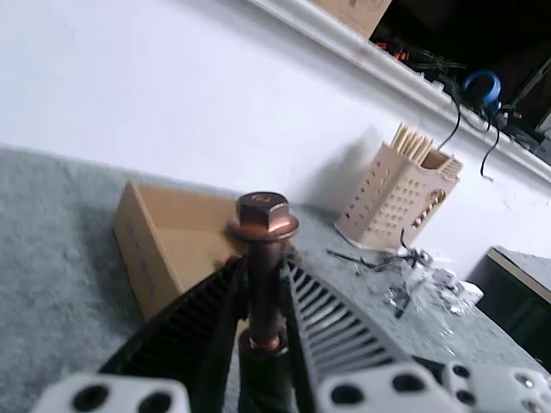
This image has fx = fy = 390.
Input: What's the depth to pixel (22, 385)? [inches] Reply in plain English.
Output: Pixel (22, 385) is at a depth of 9.0 in.
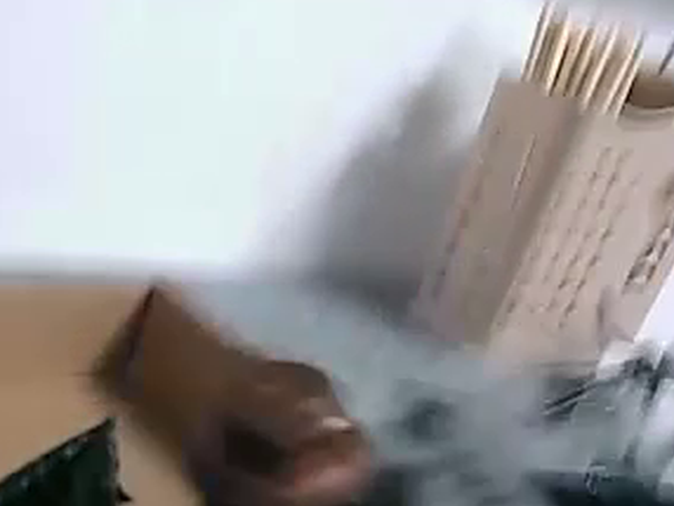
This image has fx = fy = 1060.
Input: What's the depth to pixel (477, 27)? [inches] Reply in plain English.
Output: Pixel (477, 27) is at a depth of 28.1 in.
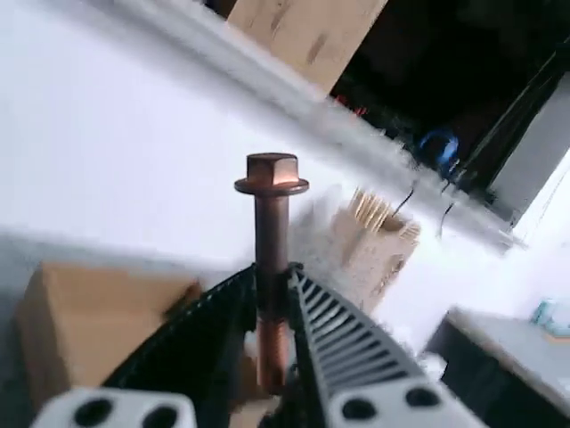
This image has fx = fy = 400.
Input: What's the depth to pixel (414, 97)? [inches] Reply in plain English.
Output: Pixel (414, 97) is at a depth of 36.5 in.
